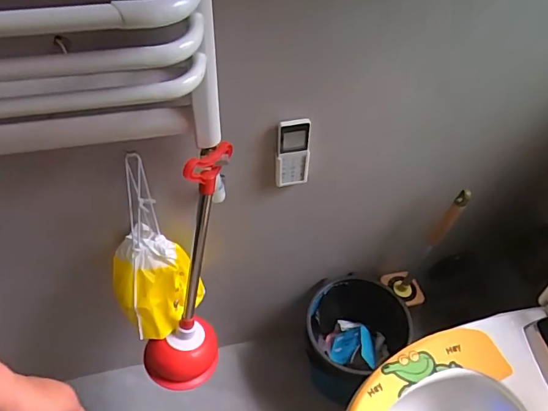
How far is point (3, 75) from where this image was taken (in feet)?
1.54

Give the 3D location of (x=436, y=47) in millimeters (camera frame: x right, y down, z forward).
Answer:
(288, -280, 807)

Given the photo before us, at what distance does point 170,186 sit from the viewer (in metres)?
0.80

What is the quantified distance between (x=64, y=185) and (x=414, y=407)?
87.1 centimetres

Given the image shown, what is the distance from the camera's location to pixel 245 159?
2.764ft

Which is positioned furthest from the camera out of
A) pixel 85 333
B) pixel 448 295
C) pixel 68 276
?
pixel 448 295

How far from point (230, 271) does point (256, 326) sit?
285 mm

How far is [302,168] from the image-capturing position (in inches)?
32.74

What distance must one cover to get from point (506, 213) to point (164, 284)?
2.698 ft

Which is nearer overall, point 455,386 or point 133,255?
point 133,255

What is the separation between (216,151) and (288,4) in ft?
0.82

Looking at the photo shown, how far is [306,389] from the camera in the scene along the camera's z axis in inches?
50.04

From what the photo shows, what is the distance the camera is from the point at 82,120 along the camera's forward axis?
24.52 inches

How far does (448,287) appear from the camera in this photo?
1.43m

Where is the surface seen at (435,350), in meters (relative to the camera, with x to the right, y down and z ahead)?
(0.327, 0.295, 0.928)

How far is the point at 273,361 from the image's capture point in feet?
4.34

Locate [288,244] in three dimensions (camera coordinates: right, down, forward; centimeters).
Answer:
(3.7, 9.6, 112.8)

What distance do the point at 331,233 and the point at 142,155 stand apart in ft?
1.79

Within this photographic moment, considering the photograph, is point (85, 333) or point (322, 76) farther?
point (85, 333)

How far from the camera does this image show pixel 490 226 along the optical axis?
114.0cm

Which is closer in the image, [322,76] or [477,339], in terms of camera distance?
[322,76]

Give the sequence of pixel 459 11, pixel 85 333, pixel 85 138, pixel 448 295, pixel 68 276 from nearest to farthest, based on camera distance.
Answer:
pixel 85 138, pixel 459 11, pixel 68 276, pixel 85 333, pixel 448 295

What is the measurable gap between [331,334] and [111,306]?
0.59 meters
